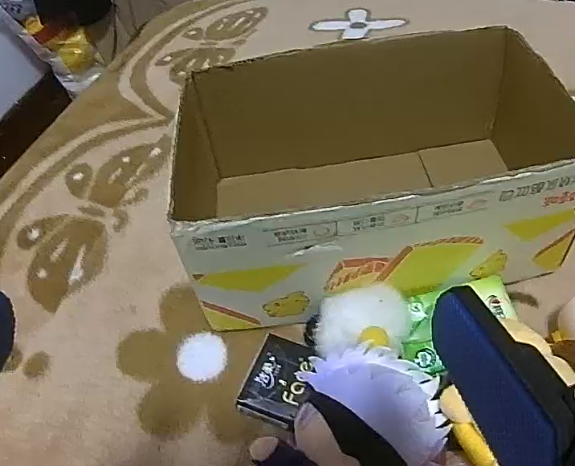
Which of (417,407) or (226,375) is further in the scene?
(226,375)

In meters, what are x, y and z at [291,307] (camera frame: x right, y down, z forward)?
(0.003, 0.045, 0.300)

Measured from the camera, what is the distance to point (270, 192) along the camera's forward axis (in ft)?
1.289

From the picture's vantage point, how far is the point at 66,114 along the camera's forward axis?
20.94 inches

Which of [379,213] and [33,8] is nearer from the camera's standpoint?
[379,213]

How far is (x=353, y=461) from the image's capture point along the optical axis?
0.207m

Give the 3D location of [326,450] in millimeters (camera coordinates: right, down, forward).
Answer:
(20, 100, 212)

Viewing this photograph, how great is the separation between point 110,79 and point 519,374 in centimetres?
60.2

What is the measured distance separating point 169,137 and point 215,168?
10.8cm

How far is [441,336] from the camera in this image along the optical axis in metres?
0.111

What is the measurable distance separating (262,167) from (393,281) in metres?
0.162

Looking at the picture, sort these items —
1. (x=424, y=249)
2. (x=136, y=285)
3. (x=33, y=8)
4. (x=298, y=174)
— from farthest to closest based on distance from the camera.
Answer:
1. (x=33, y=8)
2. (x=298, y=174)
3. (x=136, y=285)
4. (x=424, y=249)

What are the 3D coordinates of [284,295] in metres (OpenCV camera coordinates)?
(-0.001, 0.037, 0.288)

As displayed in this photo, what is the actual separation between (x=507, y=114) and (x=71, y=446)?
38.9 cm

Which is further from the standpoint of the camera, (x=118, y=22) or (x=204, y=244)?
(x=118, y=22)

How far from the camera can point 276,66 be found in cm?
32.8

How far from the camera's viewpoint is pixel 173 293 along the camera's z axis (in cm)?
34.5

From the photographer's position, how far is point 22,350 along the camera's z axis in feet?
1.065

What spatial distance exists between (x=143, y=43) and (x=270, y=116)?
37.4cm

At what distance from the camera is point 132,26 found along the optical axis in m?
1.202

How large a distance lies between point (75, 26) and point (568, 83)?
113.9 cm

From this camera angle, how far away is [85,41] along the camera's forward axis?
114.3cm

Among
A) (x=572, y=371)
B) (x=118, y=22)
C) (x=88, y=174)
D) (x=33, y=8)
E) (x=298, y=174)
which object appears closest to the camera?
(x=572, y=371)
